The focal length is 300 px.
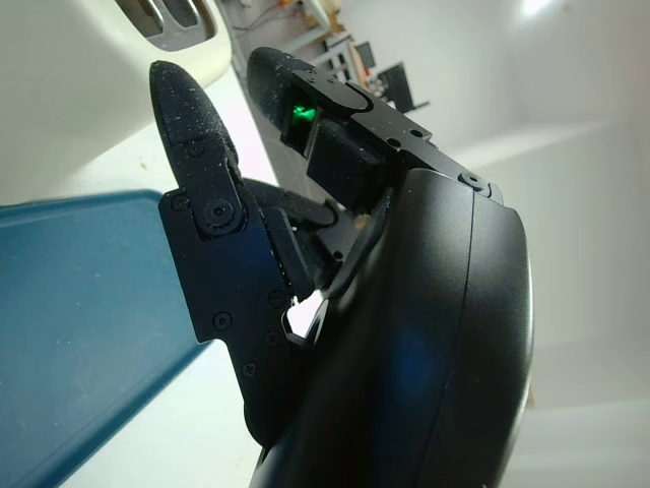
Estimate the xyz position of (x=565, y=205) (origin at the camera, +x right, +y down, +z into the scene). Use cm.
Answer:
(228.6, -29.9, 275.5)

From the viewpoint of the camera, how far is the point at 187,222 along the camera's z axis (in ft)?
0.249

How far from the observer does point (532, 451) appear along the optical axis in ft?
9.594

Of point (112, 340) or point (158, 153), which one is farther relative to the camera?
point (158, 153)

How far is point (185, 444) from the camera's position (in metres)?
0.285

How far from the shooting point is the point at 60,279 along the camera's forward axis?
8.75 inches

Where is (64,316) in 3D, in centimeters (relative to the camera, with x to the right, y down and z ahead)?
(-18.1, 5.6, 21.9)

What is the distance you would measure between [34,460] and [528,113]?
12.439 ft

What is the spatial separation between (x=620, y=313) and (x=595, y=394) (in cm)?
81.5

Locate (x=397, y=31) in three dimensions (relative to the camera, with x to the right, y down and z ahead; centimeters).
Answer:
(86.0, -214.4, 313.6)

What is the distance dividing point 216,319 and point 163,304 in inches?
10.31

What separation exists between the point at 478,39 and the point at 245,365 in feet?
12.716

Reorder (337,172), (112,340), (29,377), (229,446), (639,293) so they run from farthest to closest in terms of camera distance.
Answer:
(639,293) → (229,446) → (112,340) → (29,377) → (337,172)

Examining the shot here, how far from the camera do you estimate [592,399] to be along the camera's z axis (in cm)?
284.1

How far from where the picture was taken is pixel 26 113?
0.155 meters

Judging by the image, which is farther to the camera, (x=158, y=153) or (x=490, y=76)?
(x=490, y=76)

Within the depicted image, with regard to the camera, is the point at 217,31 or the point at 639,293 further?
the point at 639,293

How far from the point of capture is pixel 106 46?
12.5 centimetres

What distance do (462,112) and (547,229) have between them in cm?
139.5

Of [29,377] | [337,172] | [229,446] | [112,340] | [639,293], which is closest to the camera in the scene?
[337,172]

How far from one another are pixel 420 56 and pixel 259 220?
3731mm

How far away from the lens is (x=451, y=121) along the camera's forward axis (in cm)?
313.6

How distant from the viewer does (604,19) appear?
8.289 ft
